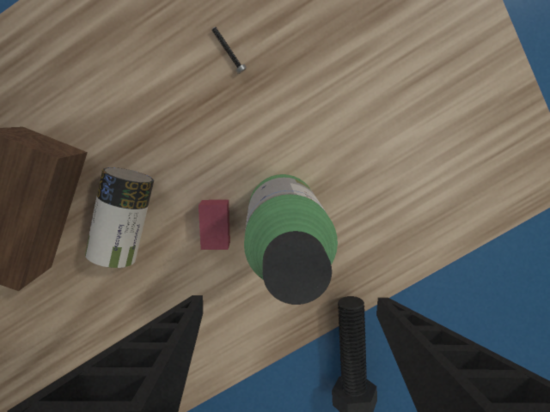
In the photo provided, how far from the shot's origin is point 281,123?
0.873ft

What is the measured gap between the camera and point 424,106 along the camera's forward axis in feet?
0.876

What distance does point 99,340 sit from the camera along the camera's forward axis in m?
0.300

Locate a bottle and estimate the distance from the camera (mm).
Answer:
(290, 239), 162 mm

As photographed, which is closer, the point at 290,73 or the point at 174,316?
the point at 174,316

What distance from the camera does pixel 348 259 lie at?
292 millimetres

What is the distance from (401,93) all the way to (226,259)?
0.174m

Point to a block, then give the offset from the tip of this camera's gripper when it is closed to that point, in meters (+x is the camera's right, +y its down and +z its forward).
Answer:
(214, 224), offset (-0.048, -0.023, 0.125)

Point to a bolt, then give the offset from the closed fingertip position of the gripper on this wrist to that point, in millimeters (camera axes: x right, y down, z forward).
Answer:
(229, 51), offset (-36, -138, 110)

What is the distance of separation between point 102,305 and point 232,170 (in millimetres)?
147

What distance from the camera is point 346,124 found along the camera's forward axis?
0.879ft

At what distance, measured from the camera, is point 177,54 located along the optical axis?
0.253 m

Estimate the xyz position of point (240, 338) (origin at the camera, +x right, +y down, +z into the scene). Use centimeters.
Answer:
(-2.8, 10.6, 30.4)

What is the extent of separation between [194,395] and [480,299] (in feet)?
0.807

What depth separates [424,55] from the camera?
0.259 m

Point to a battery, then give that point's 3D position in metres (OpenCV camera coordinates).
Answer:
(119, 217), at (-0.100, 0.007, 0.245)

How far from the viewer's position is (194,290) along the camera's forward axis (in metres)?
0.293

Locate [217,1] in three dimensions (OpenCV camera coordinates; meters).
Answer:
(-0.037, -0.133, 0.247)

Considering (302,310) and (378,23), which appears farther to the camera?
(302,310)

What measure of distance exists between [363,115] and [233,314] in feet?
0.589

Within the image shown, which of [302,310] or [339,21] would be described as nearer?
[339,21]
